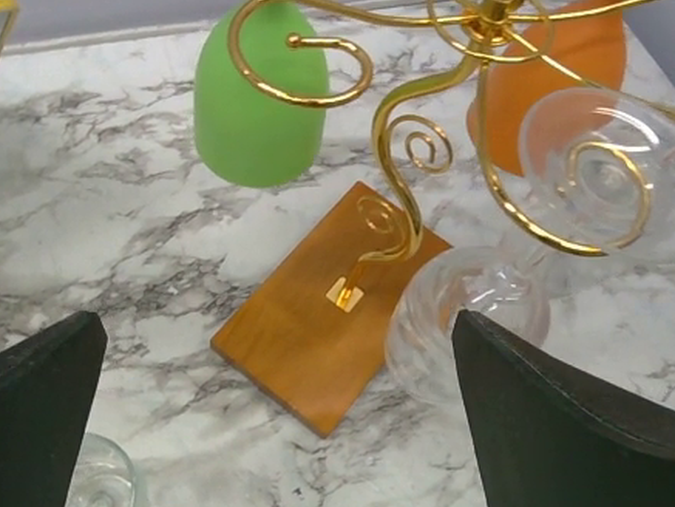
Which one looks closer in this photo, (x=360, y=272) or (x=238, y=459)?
(x=238, y=459)

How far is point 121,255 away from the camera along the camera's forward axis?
0.525 meters

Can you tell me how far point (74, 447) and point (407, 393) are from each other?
0.410 metres

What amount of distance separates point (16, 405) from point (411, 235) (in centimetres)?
32.1

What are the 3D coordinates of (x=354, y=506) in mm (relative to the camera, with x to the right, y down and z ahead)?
(13, 193, 463)

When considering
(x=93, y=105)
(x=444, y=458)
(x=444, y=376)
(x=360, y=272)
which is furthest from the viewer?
(x=93, y=105)

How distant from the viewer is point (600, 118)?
20.9cm

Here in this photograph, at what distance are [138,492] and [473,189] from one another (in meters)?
0.420

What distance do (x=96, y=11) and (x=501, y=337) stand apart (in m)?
0.640

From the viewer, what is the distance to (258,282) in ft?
1.762

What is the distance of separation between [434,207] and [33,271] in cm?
37.7

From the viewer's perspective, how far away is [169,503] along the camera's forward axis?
1.445 ft

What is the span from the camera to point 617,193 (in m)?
0.198

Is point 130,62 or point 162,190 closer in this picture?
point 162,190

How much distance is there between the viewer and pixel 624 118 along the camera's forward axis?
0.695ft

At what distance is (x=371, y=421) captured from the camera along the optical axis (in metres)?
0.497

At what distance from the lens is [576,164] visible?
0.200 metres

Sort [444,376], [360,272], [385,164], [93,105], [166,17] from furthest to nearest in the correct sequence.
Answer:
1. [166,17]
2. [93,105]
3. [360,272]
4. [385,164]
5. [444,376]

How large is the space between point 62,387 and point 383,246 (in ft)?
1.461

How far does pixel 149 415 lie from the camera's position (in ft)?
1.531

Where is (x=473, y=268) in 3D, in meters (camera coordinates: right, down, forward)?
(0.061, 0.007, 0.277)

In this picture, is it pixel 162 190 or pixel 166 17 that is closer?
pixel 162 190

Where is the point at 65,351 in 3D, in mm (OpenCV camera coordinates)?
(-57, 20, 123)
